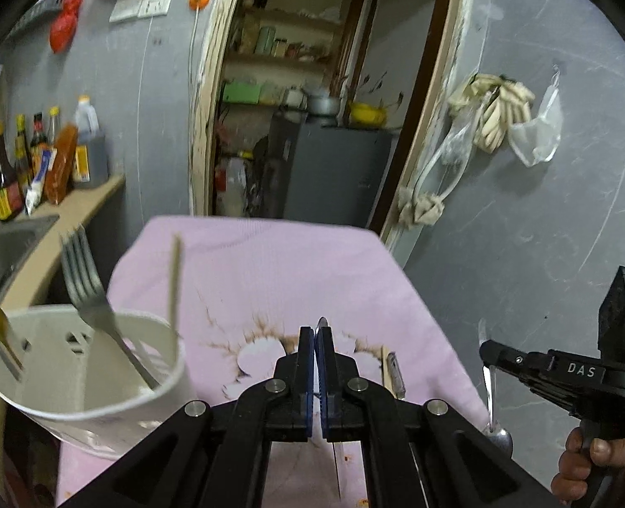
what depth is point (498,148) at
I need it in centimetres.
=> About 59.5 cm
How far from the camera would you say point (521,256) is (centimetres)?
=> About 55.2 cm
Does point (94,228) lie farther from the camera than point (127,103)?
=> Yes
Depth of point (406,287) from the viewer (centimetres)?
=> About 41.4 cm
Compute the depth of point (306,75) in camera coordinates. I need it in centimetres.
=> About 163.0 cm
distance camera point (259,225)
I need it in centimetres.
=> About 46.1 cm
